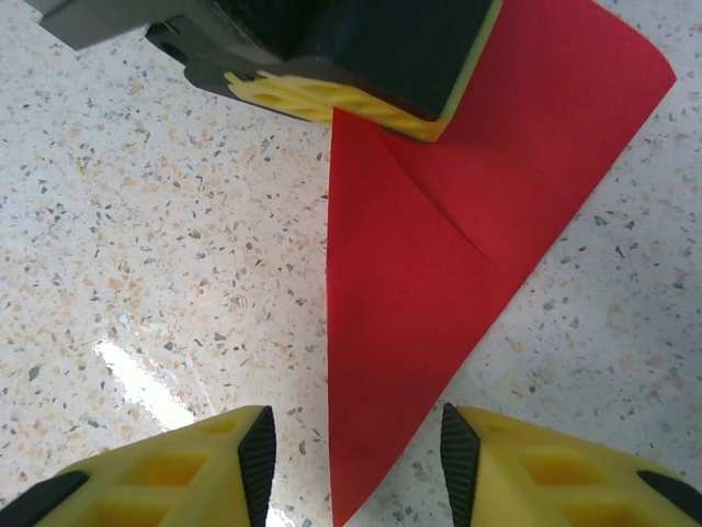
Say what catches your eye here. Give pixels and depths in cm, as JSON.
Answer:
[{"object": "red paper", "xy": [439, 220], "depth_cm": 14.7}]

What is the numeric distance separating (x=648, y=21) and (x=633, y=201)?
0.070 m

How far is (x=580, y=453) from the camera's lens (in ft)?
0.222

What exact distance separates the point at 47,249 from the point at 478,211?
6.13 inches

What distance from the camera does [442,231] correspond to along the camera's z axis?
5.75 inches

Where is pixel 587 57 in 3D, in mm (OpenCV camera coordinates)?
(84, -75, 151)

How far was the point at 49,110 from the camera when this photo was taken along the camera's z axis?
0.167m

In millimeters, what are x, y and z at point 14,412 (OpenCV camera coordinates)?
(-116, 50, 146)

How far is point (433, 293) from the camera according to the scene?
0.469ft

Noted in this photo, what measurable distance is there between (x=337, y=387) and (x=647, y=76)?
0.502ft

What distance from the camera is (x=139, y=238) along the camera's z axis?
15.5cm

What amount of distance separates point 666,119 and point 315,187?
126mm

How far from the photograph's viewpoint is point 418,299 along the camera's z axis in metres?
0.143

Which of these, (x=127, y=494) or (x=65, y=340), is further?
(x=65, y=340)

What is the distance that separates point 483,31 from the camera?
95mm

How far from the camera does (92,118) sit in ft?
0.541

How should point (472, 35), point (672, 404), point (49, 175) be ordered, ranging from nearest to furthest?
point (472, 35) → point (672, 404) → point (49, 175)

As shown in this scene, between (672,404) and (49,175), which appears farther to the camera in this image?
(49,175)
